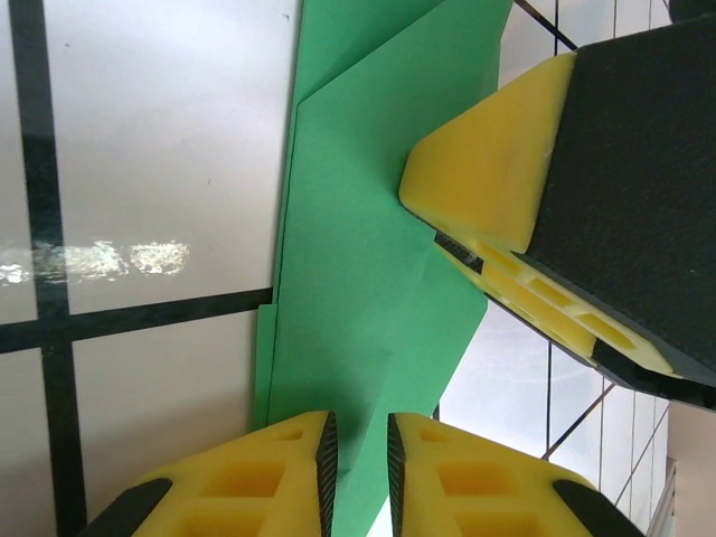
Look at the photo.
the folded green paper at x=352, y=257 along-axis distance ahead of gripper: 24 mm
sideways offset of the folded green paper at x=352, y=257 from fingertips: left by 2 mm
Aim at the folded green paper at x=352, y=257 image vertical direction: up
